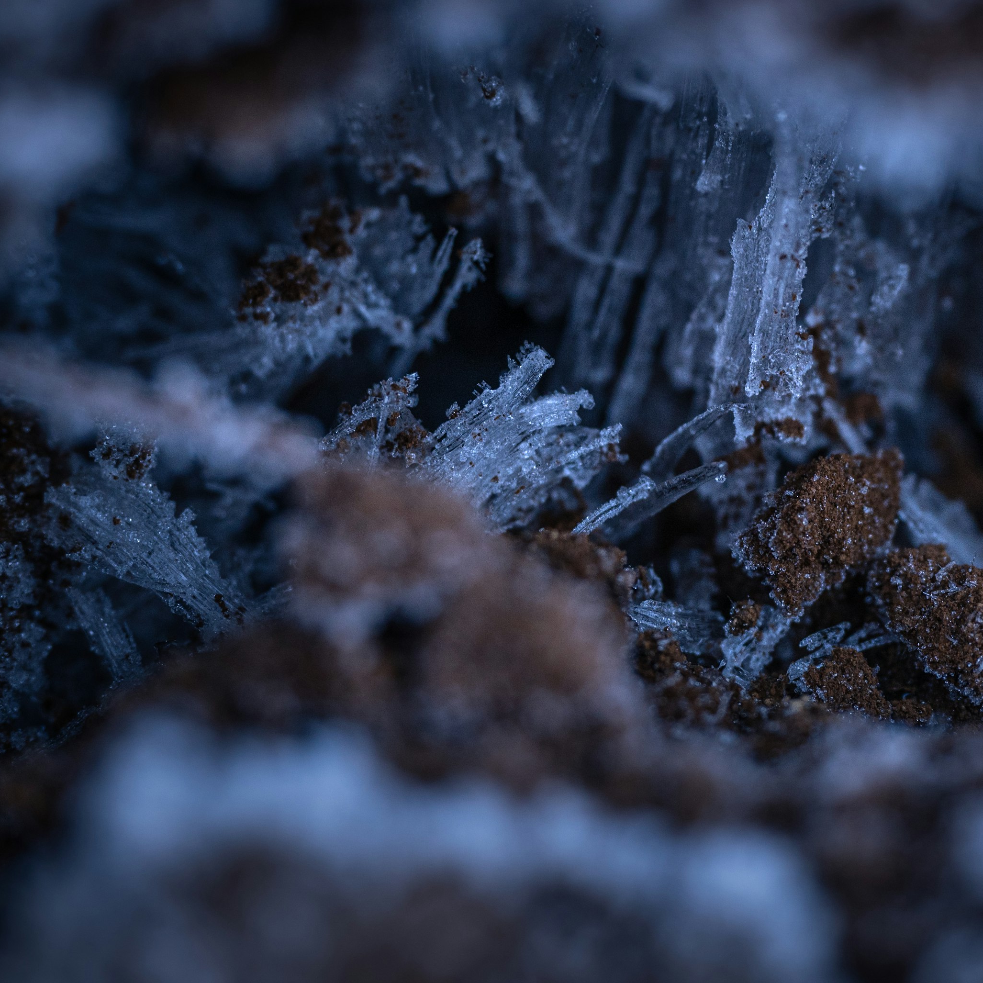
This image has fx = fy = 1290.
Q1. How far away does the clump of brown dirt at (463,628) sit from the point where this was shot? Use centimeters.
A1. 5.3 cm

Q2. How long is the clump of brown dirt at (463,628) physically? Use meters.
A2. 0.017 m

